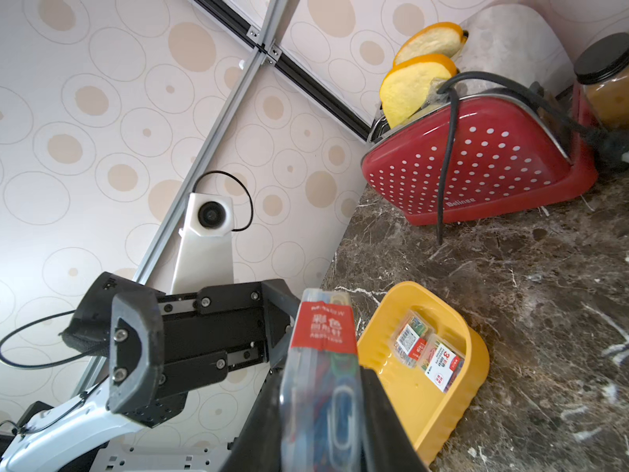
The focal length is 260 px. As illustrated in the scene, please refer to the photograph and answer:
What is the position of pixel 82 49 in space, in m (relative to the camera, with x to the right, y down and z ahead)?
(-0.483, -0.362, 0.560)

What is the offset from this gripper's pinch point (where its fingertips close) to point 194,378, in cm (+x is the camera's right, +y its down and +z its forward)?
(-8.9, 4.5, 9.6)

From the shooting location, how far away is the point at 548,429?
0.26m

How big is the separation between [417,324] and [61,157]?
76.6 centimetres

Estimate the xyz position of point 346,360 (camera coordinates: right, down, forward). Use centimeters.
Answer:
(1.0, 3.7, 8.5)

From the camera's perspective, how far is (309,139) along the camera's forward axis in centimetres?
77.1

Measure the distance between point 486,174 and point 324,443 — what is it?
1.179ft

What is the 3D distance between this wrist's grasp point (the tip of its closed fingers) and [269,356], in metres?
0.14

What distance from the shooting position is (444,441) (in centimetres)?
31.5

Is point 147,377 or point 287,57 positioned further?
point 287,57

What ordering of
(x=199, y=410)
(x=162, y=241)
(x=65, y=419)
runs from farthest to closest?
(x=199, y=410), (x=162, y=241), (x=65, y=419)

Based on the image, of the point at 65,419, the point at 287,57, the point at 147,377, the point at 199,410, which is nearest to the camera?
the point at 147,377

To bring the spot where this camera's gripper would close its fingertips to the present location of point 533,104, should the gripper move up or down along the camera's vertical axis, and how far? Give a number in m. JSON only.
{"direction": "up", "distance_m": 0.176}

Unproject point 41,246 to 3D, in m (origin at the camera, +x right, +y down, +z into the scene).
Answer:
(-0.579, 0.020, 0.574)

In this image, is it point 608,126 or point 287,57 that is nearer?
point 608,126

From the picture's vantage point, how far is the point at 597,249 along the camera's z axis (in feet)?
0.92

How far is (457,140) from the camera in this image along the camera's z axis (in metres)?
0.30

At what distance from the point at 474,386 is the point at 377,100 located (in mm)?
626

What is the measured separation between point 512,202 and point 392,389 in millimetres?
313

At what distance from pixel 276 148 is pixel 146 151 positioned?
1.016 feet

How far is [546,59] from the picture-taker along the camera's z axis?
29.8 cm

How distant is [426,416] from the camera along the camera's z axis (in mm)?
356

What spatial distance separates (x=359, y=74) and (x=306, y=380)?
0.70 meters

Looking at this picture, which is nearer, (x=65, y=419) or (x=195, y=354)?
(x=195, y=354)

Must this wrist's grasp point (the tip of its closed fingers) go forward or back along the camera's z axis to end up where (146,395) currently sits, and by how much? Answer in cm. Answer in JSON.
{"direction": "forward", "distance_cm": 5.1}

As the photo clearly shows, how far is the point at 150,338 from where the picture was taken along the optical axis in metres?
0.13

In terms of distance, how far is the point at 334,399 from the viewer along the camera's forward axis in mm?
73
